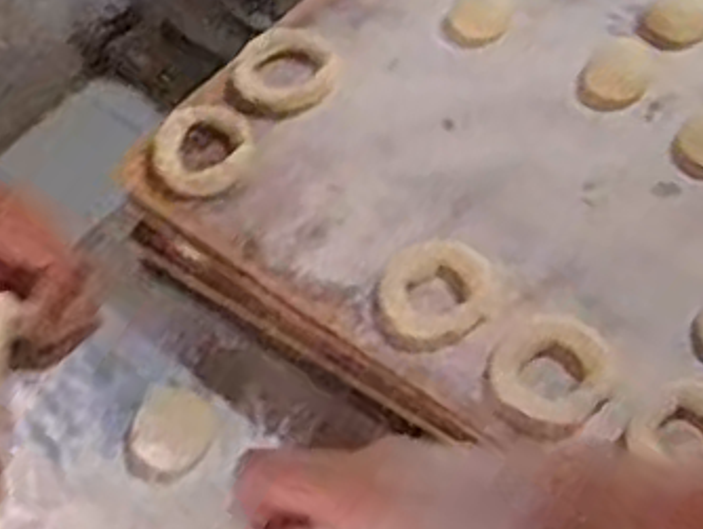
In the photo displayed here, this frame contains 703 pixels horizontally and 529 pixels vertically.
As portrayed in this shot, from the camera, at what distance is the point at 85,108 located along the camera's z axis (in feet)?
7.308

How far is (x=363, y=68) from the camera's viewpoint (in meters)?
0.797

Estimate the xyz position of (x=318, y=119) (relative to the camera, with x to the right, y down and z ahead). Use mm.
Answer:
(-21, -94, 773)

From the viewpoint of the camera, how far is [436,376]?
661 millimetres

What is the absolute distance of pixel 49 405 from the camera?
0.740 metres

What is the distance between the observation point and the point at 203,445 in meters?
0.699

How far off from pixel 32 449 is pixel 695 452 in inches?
14.83

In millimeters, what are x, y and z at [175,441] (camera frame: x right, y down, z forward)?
(-101, 102, 708)

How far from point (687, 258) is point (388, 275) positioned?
0.172 metres

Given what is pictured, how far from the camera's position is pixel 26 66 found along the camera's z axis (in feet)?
6.959

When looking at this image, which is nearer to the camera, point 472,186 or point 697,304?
point 697,304

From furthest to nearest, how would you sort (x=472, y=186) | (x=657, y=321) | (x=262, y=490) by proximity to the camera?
(x=472, y=186), (x=657, y=321), (x=262, y=490)

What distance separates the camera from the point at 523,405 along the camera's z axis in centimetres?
64.0

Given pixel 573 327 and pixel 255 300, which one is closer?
pixel 573 327

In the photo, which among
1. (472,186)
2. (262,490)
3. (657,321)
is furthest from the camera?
(472,186)

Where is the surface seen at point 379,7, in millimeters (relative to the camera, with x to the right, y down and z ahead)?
(20, -179, 831)

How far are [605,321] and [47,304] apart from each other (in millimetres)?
296

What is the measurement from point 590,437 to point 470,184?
0.596 feet

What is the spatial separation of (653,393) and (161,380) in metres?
0.292

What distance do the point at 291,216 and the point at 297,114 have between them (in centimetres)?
8.0

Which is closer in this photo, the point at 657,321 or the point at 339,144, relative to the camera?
the point at 657,321

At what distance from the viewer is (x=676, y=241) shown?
2.259 feet

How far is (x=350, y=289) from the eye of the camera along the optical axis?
27.62 inches
